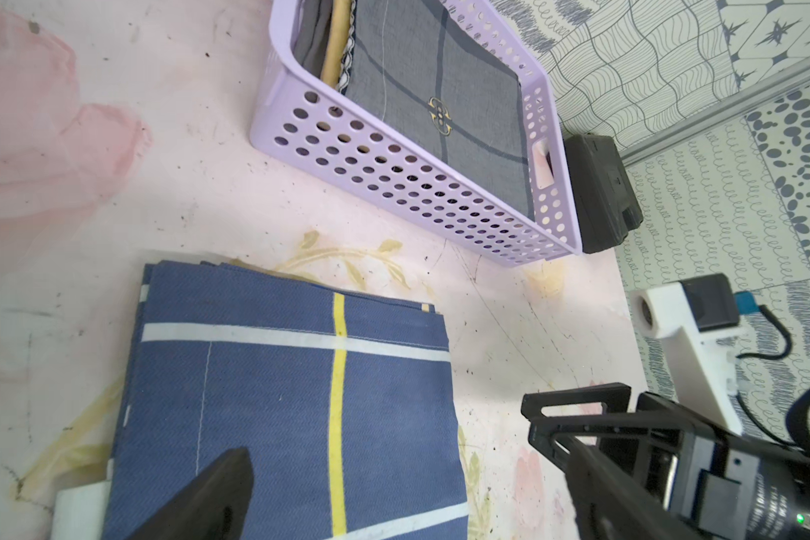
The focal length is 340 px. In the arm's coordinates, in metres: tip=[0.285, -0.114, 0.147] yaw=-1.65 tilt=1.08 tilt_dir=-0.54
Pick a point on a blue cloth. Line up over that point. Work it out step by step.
Blue cloth: at (211, 397)
Going straight down, the gripper lands at: (266, 457)
Offset right in the image ≈ -0.033 m
Offset up in the image ≈ 0.026 m
Image right, in the arm's axes = (cos(yaw), sin(yaw)) = (cos(-1.65), sin(-1.65)) = (-0.079, -0.997)
Image up, in the arm's axes = (-sin(yaw), cos(yaw)) = (0.997, -0.079)
Move = offset right × image right + offset up × image up = -0.033 × (-0.079, -0.997) + 0.026 × (0.997, -0.079) = (0.029, 0.031) m
Target = tip + move = (0.285, -0.114) + (0.029, 0.031) = (0.314, -0.083) m
Length of the move = √(0.029² + 0.031²) = 0.042 m
Lined up before the move (within 0.02 m)? 0.042 ≥ 0.02, so no
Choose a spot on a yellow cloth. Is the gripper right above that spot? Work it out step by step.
Yellow cloth: at (333, 65)
Going straight down, the gripper lands at: (266, 457)
Offset right in the image ≈ -0.009 m, ignoring height (the point only appears right of the landing spot because of the viewpoint)
Offset up in the image ≈ 0.244 m
Image right, in the arm's axes = (cos(yaw), sin(yaw)) = (cos(-1.65), sin(-1.65)) = (-0.079, -0.997)
Image up, in the arm's axes = (-sin(yaw), cos(yaw)) = (0.997, -0.079)
Move = offset right × image right + offset up × image up = -0.009 × (-0.079, -0.997) + 0.244 × (0.997, -0.079) = (0.244, -0.010) m
Target = tip + move = (0.285, -0.114) + (0.244, -0.010) = (0.529, -0.124) m
Length of the move = √(0.244² + (-0.010)²) = 0.244 m
Lined up (within 0.02 m)? 0.244 ≥ 0.02, so no
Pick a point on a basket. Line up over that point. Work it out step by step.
Basket: at (313, 129)
Going straight down, the gripper lands at: (266, 457)
Offset right in the image ≈ -0.019 m, ignoring height (the point only appears right of the landing spot because of the viewpoint)
Offset up in the image ≈ 0.172 m
Image right, in the arm's axes = (cos(yaw), sin(yaw)) = (cos(-1.65), sin(-1.65)) = (-0.079, -0.997)
Image up, in the arm's axes = (-sin(yaw), cos(yaw)) = (0.997, -0.079)
Move = offset right × image right + offset up × image up = -0.019 × (-0.079, -0.997) + 0.172 × (0.997, -0.079) = (0.173, 0.005) m
Target = tip + move = (0.285, -0.114) + (0.173, 0.005) = (0.458, -0.109) m
Length of the move = √(0.173² + 0.005²) = 0.173 m
Lined up before the move (within 0.02 m)? 0.173 ≥ 0.02, so no
